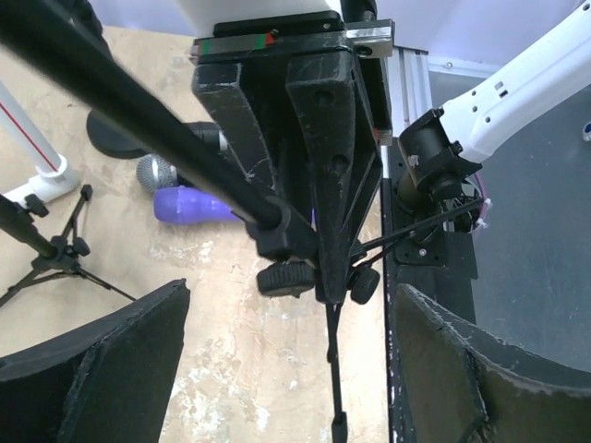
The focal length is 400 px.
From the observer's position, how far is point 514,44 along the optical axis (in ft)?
2.17

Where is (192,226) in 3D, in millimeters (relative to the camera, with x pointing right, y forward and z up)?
(-131, 512, -6)

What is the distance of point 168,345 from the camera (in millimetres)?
123

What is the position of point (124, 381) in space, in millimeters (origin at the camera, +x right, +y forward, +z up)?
(-41, 95, -38)

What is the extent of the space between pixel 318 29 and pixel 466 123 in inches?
12.18

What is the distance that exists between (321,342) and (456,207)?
23.1 cm

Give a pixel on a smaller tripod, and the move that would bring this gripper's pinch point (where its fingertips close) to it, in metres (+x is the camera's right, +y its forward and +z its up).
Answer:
(35,244), offset (-0.239, 0.227, 0.005)

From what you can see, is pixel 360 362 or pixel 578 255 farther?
pixel 578 255

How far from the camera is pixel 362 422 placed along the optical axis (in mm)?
431

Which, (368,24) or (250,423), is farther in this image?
(250,423)

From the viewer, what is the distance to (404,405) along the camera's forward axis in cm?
44.1

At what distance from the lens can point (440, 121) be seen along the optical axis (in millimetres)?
425

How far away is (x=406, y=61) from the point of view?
67.7cm

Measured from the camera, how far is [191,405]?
1.391ft

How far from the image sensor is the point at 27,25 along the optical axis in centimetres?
5.8

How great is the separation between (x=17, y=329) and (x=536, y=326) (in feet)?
2.01

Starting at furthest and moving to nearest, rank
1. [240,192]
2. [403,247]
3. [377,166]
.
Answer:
[403,247]
[377,166]
[240,192]

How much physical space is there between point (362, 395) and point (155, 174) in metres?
0.36
